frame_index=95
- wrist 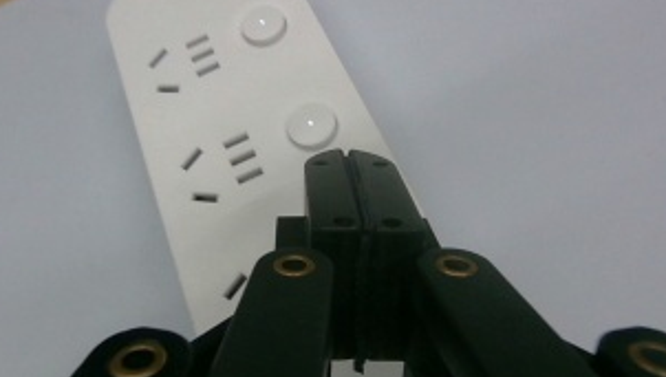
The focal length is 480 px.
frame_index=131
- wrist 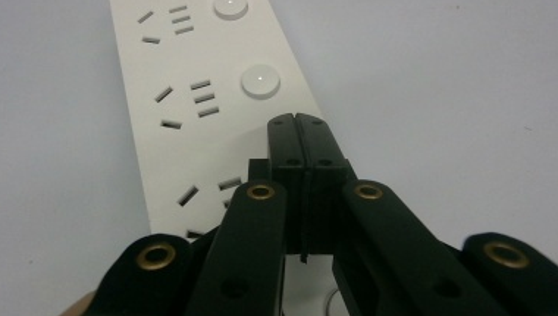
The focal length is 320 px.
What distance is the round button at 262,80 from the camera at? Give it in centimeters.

12.6

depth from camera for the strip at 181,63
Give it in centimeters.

13.2

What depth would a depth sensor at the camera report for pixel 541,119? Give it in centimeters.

15.4

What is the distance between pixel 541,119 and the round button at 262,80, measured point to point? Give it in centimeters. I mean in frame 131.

13.6

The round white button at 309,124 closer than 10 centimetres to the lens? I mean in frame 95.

No

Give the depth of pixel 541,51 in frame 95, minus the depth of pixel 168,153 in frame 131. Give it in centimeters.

7.0

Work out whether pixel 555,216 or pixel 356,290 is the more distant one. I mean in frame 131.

pixel 555,216

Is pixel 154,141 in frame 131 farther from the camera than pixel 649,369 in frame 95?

Yes

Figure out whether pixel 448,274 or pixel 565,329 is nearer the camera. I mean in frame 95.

pixel 448,274

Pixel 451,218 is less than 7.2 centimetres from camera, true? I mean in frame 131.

No

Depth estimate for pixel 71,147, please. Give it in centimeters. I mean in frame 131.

15.0

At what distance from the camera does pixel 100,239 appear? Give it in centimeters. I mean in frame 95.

17.6

